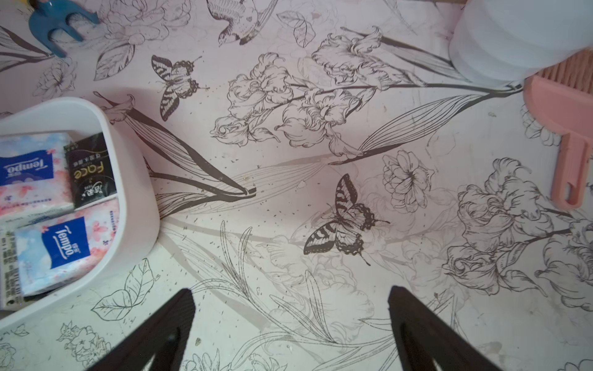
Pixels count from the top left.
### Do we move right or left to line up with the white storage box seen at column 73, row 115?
left

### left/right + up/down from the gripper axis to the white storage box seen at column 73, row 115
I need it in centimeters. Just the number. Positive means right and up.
(-21.4, 5.2)

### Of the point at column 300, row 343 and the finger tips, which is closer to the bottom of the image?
the point at column 300, row 343

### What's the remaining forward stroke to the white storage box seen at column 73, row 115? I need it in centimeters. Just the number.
14.2

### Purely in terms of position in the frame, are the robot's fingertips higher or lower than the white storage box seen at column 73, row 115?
lower

